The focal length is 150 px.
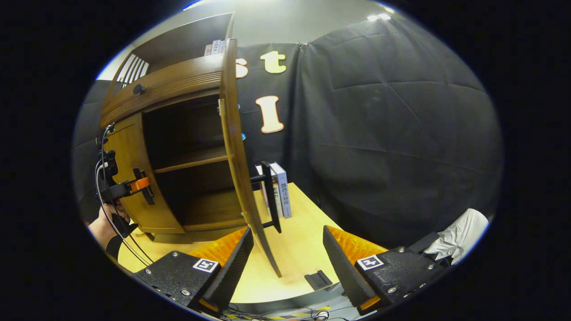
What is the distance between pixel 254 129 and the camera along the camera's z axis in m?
0.93

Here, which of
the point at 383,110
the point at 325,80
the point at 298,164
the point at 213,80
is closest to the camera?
the point at 213,80

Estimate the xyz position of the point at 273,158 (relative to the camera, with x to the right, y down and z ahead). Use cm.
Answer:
(-8.7, -1.6, 101.5)

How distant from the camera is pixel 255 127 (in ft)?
3.05

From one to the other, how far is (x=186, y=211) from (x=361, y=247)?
25.17 inches

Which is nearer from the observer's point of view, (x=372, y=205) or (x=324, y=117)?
(x=372, y=205)

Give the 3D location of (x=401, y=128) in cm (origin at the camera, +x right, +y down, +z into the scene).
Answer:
(45.8, -14.6, 42.8)

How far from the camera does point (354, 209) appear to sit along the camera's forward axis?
66.0 centimetres

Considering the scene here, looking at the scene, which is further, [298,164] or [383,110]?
[298,164]

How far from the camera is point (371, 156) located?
57.0 centimetres

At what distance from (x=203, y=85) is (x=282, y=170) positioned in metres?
0.42

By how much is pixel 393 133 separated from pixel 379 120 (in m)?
0.09

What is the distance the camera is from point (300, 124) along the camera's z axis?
98.7 cm

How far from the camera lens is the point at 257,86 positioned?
2.876ft

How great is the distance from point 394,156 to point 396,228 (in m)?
0.37

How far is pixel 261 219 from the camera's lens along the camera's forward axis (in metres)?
0.54

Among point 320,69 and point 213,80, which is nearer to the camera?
point 213,80

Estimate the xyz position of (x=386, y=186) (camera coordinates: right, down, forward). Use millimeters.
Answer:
(434, 122, 513)

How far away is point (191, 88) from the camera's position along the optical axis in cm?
31.4

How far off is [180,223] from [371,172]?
0.80m

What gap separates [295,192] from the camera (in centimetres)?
74.8

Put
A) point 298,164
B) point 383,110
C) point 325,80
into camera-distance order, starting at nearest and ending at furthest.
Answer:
point 383,110 < point 325,80 < point 298,164

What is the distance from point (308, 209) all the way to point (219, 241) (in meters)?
0.54
